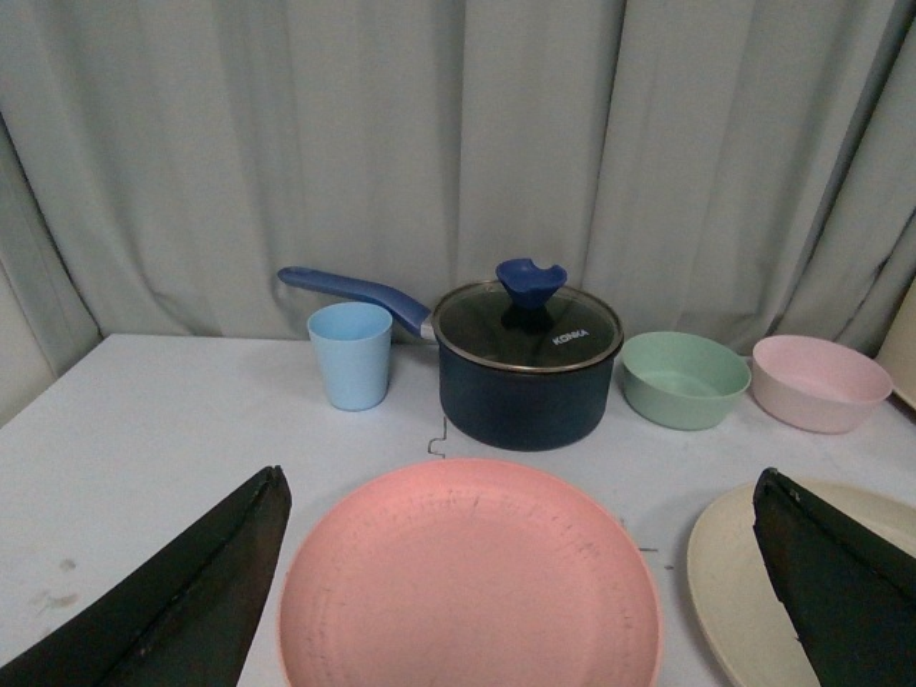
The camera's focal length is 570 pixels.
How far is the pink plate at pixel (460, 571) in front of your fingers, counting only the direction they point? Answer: 18.3 cm
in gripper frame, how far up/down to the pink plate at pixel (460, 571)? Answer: 25.3 cm down
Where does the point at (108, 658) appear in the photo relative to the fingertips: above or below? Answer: below
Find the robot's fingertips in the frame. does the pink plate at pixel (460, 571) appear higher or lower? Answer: lower
